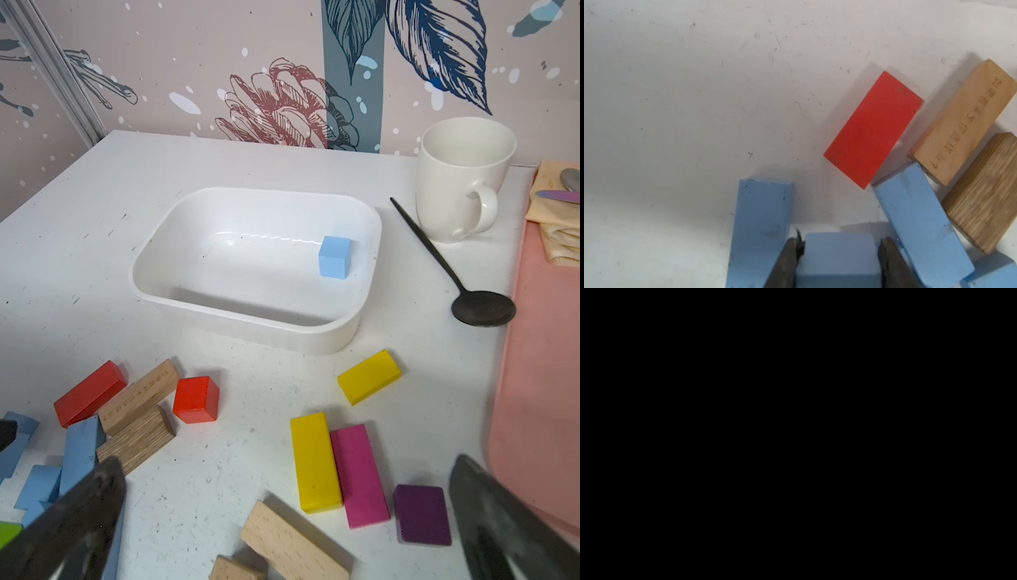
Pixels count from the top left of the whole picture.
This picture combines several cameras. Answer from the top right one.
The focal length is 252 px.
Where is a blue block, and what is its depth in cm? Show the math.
Position in the image: (838, 279)
Edges: (796, 284), (881, 284)
Apparent size = 881 − 796 = 85 px
True size ≈ 2.6 cm
Depth = focal length × true size / apparent size = 252 × 2.6 / 85 = 7.7 cm
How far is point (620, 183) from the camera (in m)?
0.15
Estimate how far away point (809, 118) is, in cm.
16.0
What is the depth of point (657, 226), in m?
0.15
